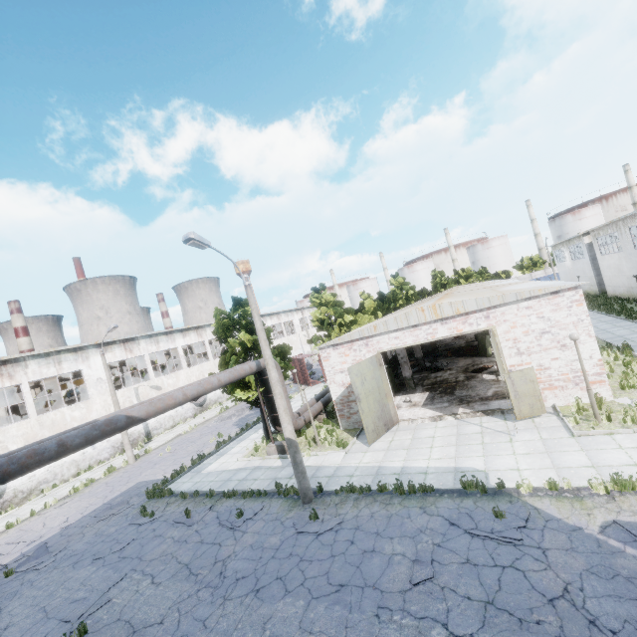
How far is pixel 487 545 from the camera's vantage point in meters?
7.89

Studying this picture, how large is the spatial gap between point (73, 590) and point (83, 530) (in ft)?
17.4

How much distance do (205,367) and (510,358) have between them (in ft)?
107

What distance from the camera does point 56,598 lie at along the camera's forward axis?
1058 centimetres

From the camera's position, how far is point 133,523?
46.6 ft

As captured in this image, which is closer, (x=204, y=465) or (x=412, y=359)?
(x=204, y=465)

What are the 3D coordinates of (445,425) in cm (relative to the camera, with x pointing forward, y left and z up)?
(1532, -610, -515)

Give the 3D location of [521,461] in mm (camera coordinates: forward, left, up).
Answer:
(10875, -6916, -4877)

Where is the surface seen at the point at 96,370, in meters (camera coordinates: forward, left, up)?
(27.61, 19.28, -4.53)

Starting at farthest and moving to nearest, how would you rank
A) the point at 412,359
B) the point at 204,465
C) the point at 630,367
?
the point at 412,359 > the point at 204,465 > the point at 630,367

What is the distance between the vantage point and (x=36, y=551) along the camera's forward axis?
45.6ft

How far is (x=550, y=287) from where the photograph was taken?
13.7 metres

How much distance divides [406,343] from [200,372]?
28275 millimetres

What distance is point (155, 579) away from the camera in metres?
10.1

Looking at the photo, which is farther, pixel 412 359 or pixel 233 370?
pixel 412 359

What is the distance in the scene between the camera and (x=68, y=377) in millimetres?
37438

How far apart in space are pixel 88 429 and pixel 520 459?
1378cm

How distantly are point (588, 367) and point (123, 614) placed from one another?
1858 cm

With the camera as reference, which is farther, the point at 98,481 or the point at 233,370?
the point at 98,481

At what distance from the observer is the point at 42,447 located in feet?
26.6

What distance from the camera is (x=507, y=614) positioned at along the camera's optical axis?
6.20 meters

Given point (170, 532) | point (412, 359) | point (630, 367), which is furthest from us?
point (412, 359)

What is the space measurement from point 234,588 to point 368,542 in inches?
154
